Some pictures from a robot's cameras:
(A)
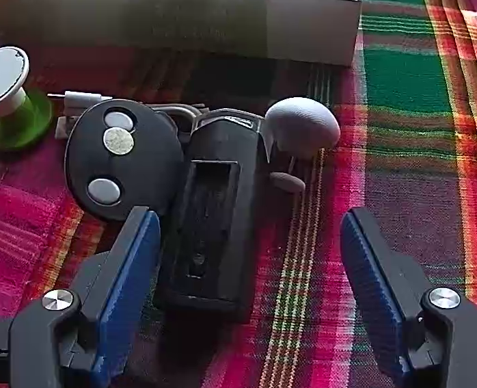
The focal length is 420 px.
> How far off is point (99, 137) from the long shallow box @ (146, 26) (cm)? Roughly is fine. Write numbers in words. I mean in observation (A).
seven centimetres
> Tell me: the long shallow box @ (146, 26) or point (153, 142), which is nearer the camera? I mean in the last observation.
point (153, 142)
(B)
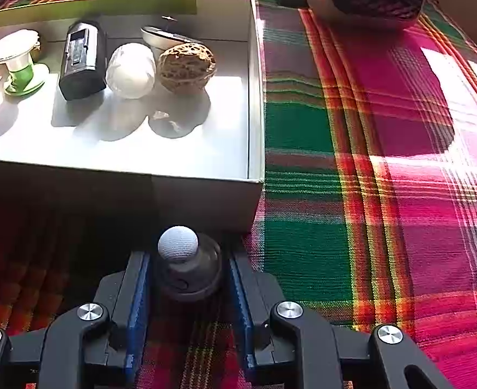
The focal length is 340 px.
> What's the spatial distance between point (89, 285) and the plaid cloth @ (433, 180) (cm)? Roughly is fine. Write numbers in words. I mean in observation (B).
eighteen centimetres
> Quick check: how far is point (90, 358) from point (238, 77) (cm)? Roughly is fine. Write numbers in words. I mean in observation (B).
seventeen centimetres
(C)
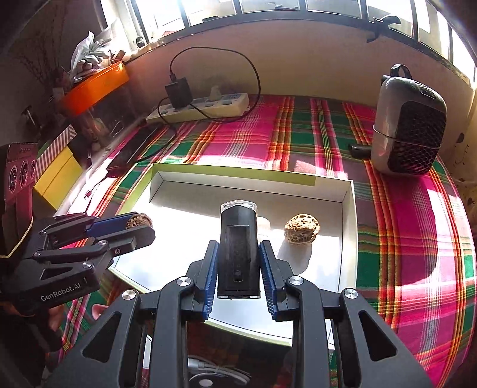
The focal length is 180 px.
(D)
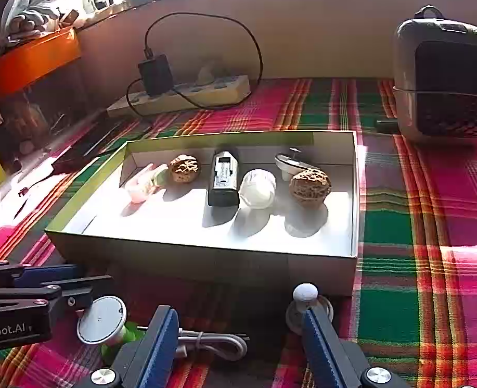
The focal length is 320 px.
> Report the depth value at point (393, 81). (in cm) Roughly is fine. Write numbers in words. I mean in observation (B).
twenty-two centimetres
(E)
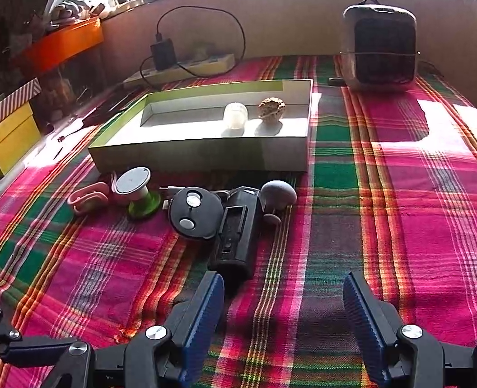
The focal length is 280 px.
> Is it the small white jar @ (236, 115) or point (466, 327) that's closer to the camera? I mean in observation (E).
point (466, 327)
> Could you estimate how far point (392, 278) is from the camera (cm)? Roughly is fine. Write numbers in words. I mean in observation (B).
thirteen centimetres
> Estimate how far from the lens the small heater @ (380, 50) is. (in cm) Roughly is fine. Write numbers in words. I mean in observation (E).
thirty-one centimetres
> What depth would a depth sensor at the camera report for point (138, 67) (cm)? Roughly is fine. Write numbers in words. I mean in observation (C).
thirty-nine centimetres
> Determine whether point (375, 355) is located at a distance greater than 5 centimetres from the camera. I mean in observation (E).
yes
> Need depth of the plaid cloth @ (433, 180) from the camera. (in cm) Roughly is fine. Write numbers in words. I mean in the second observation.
seventeen centimetres
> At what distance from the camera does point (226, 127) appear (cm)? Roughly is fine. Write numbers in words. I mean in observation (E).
thirty-three centimetres
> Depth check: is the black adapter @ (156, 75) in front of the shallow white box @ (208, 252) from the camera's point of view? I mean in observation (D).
no
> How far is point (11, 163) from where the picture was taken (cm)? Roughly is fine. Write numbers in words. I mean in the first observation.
sixteen centimetres
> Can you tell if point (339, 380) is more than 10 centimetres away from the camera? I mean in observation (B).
no
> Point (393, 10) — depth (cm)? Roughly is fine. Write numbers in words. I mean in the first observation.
nineteen centimetres
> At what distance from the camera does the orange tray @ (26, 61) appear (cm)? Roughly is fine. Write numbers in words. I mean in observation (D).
forty-seven centimetres
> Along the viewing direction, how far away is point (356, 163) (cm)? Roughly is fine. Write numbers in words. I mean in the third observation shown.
twenty-one centimetres
